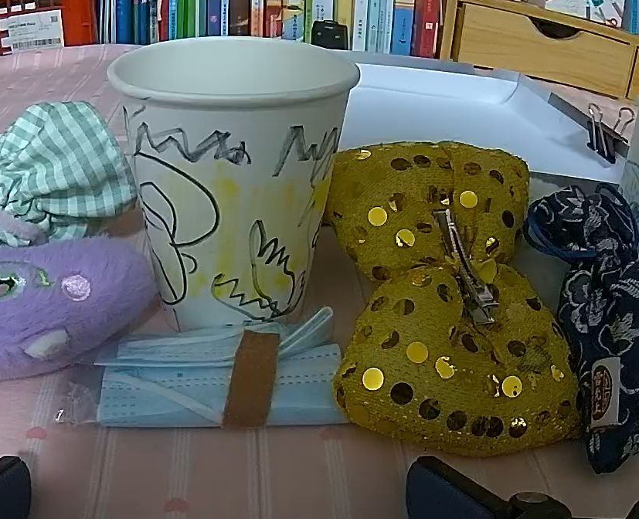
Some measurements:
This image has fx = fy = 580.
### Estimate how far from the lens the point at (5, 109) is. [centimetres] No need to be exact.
The depth is 37 centimetres.

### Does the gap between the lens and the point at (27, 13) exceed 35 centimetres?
Yes

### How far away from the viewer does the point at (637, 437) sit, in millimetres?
Estimated at 150 millimetres.

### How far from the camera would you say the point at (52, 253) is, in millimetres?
Close to 160 millimetres.

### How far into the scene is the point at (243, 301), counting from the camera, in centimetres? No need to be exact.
I'd estimate 18 centimetres.

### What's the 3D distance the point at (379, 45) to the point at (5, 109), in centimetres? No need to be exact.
My estimate is 41 centimetres.

